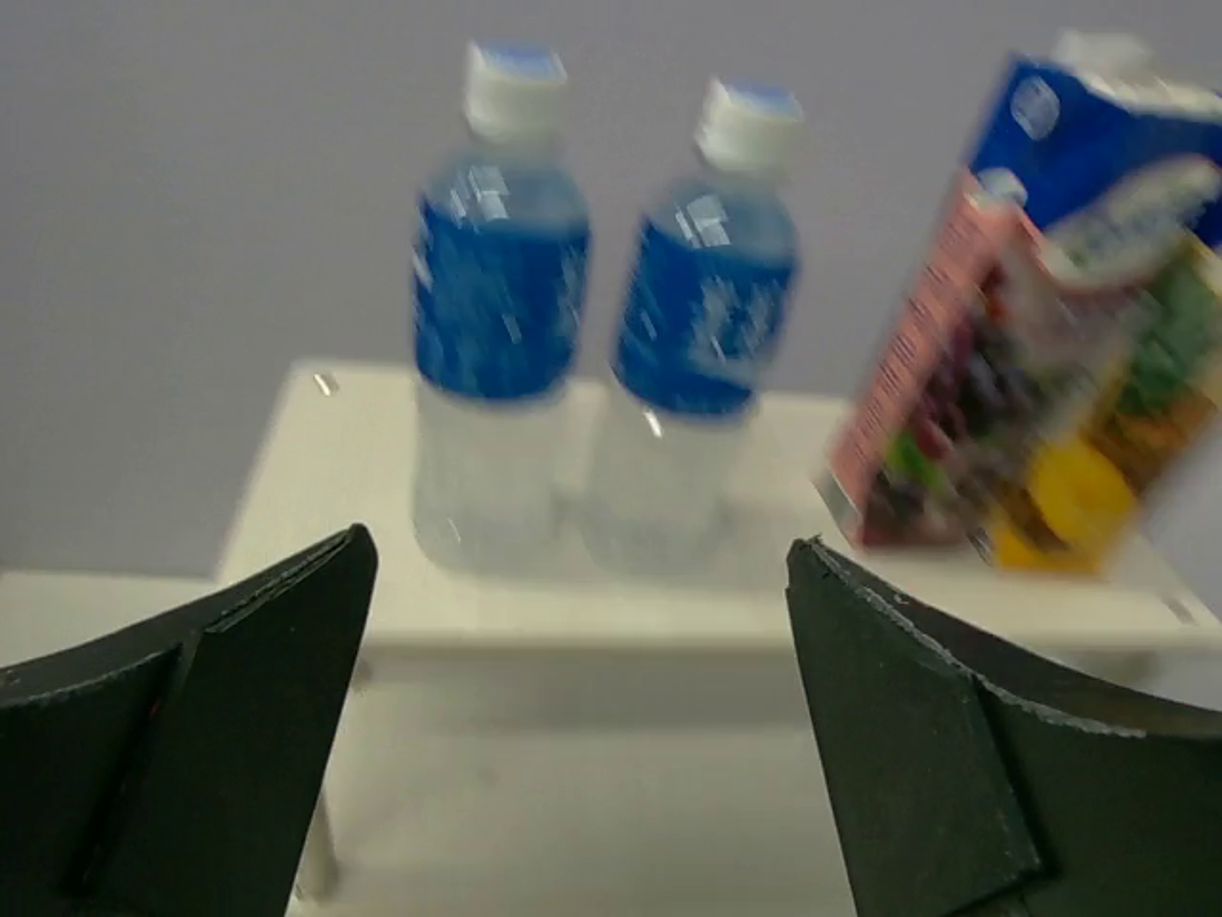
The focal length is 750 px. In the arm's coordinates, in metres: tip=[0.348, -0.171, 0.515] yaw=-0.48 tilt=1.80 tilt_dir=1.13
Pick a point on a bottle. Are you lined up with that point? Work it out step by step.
Bottle: pixel (503, 247)
Where the gripper would land, going straight down: (501, 888)
Offset right in the image ≈ -0.033 m
Offset up in the image ≈ 0.130 m
Image right, in the arm's axes = (cos(yaw), sin(yaw)) = (cos(-0.48), sin(-0.48)) = (0.887, -0.462)
Image up, in the arm's axes = (-sin(yaw), cos(yaw)) = (0.462, 0.887)
Move = offset right · image right + offset up · image up = -0.033 · (0.887, -0.462) + 0.130 · (0.462, 0.887) = (0.031, 0.131) m
Goal = tip + move = (0.348, -0.171) + (0.031, 0.131) = (0.379, -0.040) m
Distance to move = √(0.031² + 0.131²) = 0.135 m
Lined up (within 0.02 m)? 0.135 ≥ 0.02, so no
